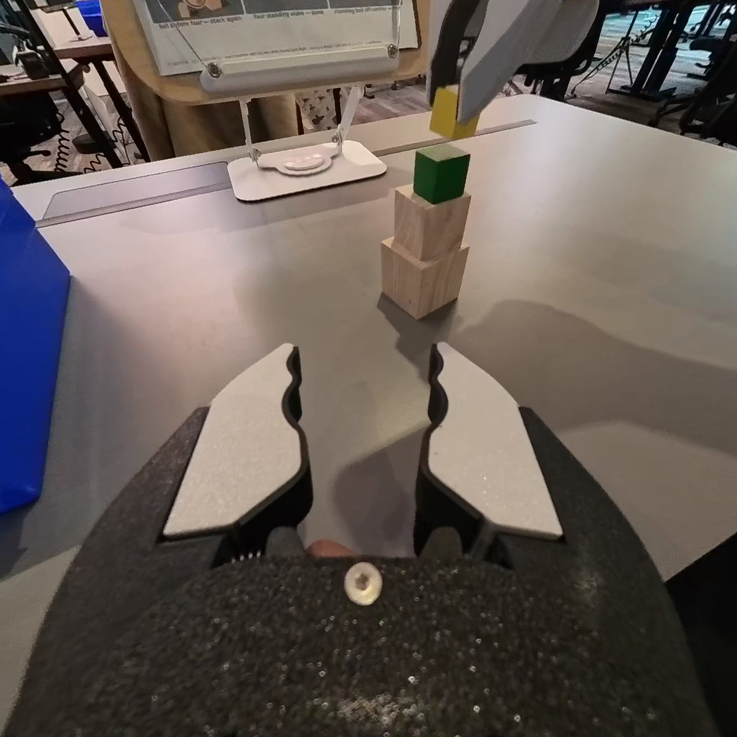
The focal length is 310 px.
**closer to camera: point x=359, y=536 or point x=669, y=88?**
point x=359, y=536

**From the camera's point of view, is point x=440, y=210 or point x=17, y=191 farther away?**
point x=17, y=191

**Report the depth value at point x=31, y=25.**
approximately 47.3 inches

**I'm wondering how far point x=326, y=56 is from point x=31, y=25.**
approximately 72.4 inches

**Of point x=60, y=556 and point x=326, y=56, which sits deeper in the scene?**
point x=326, y=56

